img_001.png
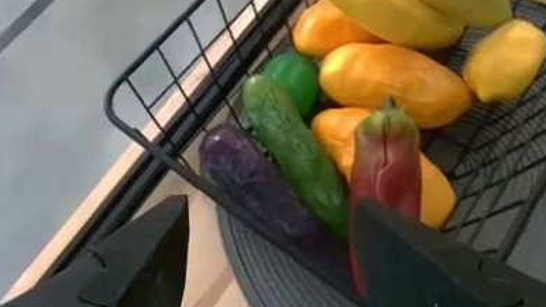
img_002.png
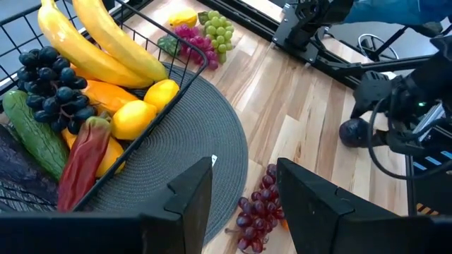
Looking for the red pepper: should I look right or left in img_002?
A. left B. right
A

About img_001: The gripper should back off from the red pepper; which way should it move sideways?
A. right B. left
B

